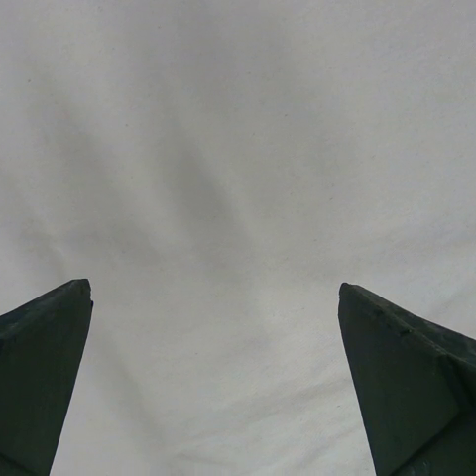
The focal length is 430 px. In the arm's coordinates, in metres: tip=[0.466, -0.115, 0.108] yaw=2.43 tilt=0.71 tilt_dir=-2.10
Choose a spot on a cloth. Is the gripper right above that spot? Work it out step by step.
Cloth: pixel (222, 156)
Where the gripper would land: (240, 245)
Gap right in the picture ≈ -0.008 m
Gap up in the picture ≈ 0.048 m
Picture right, in the arm's axes = (cos(yaw), sin(yaw)) = (cos(2.43), sin(2.43)) = (-0.757, 0.653)
Picture up, in the arm's axes = (-sin(yaw), cos(yaw)) = (-0.653, -0.757)
Move = gap right × picture right + gap up × picture up = -0.008 × (-0.757, 0.653) + 0.048 × (-0.653, -0.757) = (-0.025, -0.042) m
Goal = tip + move = (0.466, -0.115) + (-0.025, -0.042) = (0.441, -0.157) m
Distance to move = √((-0.025)² + (-0.042)²) = 0.049 m
Lined up (within 0.02 m)? 0.049 ≥ 0.02, so no
